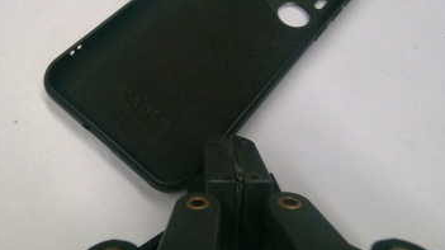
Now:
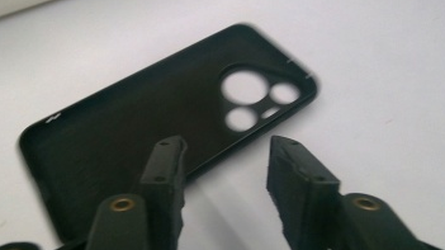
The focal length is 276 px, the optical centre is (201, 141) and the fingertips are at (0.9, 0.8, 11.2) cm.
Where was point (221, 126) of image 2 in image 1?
[277, 24]
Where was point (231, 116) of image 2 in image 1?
[282, 12]
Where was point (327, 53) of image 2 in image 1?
out of view
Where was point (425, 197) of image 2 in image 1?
out of view
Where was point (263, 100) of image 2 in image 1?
out of view
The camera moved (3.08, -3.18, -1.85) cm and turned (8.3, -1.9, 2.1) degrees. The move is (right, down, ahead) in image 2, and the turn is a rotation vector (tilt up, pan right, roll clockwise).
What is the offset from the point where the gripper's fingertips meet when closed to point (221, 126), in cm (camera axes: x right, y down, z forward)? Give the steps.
Match in image 1: (277, 24)
Lens distortion: small
With the camera's turn undone = (277, 24) rotated by (-8.3, 1.9, -2.1) degrees = (279, 65)
Disparity in y = 65 − 126 = -61 px
Pixels from centre = 65 − 141 = -76 px
Depth = (focal length × move down − pixels from centre × move ahead) ÷ disparity = (276 × (-3.18) − (-76) × (-1.85)) ÷ (-61) = (-877.68 − 140.6) ÷ (-61) = -1018.28 ÷ (-61) = 16.7 cm
Right of the camera = (x − centre x) × depth ÷ focal length = (221 − 201) × 16.7 ÷ 276 = 1.2 cm
Down from the camera = (y − centre y) × depth ÷ focal length = (126 − 141) × 16.7 ÷ 276 = -0.9 cm
From the fingertips = (right, down, depth) − fingertips = (1.2, -0.9, 16.7) − (0.9, 0.8, 11.2) = (0.3, -1.7, 5.5) cm
Between the fingers? no
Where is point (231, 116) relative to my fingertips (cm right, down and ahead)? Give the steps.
Match in image 1: (282, 12)
Lens distortion: small
With the camera's turn undone = (282, 12) rotated by (-8.3, 1.9, -2.1) degrees = (283, 54)
Disparity in y = 54 − 116 = -62 px
Pixels from centre = 54 − 141 = -87 px
Depth = (focal length × move down − pixels from centre × move ahead) ÷ disparity = (276 × (-3.18) − (-87) × (-1.85)) ÷ (-62) = (-877.68 − 160.95) ÷ (-62) = -1038.63 ÷ (-62) = 16.8 cm
Right of the camera = (x − centre x) × depth ÷ focal length = (231 − 201) × 16.8 ÷ 276 = 1.8 cm
Down from the camera = (y − centre y) × depth ÷ focal length = (116 − 141) × 16.8 ÷ 276 = -1.5 cm
From the fingertips = (right, down, depth) − fingertips = (1.8, -1.5, 16.8) − (0.9, 0.8, 11.2) = (0.9, -2.3, 5.6) cm
Between the fingers? no
